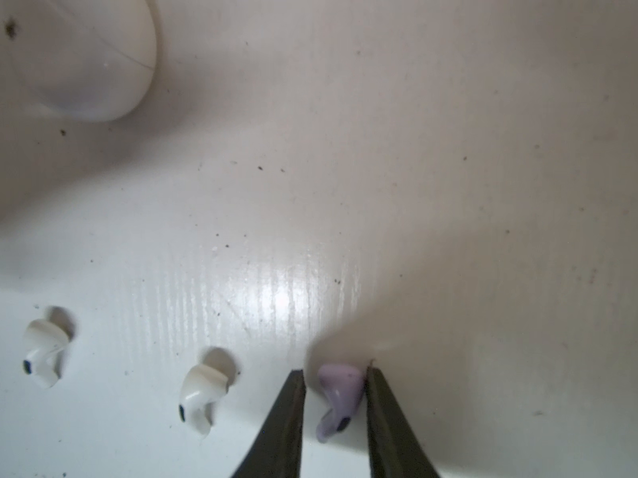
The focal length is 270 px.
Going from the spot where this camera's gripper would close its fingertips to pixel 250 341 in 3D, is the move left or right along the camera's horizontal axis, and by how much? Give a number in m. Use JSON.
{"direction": "left", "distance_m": 0.032}

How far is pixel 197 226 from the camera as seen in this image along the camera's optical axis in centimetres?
10.3

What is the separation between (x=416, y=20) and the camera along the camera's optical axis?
0.259 ft

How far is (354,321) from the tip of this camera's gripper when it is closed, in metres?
0.022

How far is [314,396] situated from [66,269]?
0.380ft

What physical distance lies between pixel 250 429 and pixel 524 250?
0.122 m

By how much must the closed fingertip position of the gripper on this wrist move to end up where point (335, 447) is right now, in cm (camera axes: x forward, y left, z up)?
(1.2, -0.2, -2.8)

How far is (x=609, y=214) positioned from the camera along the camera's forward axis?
75 millimetres

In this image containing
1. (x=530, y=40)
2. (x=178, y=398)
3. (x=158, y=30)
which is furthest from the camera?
(x=178, y=398)

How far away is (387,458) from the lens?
0.065m

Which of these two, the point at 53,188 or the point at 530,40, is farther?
the point at 53,188

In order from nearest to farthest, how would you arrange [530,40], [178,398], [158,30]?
[530,40] → [158,30] → [178,398]

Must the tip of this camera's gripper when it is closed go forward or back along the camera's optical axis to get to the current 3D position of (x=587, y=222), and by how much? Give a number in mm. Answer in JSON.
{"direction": "back", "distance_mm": 19}

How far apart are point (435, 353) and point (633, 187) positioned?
7.5 cm

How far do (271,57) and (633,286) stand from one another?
13.1 centimetres

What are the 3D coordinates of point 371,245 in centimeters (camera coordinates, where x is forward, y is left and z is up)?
(9.3, -1.9, -0.2)

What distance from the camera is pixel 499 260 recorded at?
8.4 centimetres

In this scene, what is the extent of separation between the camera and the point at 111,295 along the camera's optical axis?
116mm

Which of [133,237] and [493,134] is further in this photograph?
[133,237]

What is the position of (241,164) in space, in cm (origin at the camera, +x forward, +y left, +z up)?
(9.6, 2.7, 2.5)

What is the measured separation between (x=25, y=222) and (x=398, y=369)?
164 mm

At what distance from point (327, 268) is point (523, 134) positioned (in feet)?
0.239

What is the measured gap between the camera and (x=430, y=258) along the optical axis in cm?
8.9

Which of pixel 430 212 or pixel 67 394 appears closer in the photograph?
pixel 430 212

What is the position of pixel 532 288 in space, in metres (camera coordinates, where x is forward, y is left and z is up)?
(0.084, -0.069, -0.015)

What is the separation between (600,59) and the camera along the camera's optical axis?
71 millimetres

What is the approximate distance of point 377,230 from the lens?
9.1 cm
